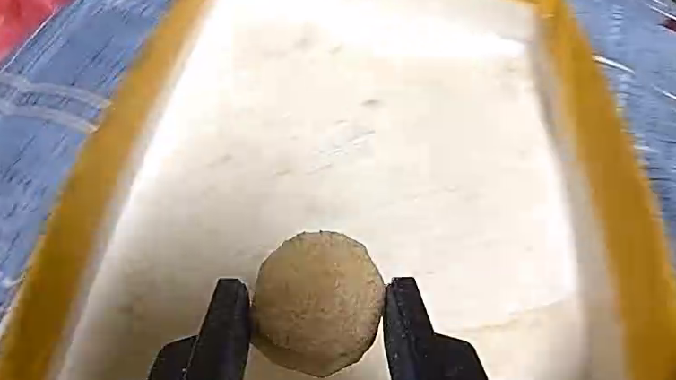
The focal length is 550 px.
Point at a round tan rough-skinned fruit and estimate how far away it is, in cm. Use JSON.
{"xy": [317, 309], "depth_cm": 11.1}
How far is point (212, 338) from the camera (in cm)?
9.8
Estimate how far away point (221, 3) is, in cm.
27.4
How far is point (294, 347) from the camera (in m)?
0.111
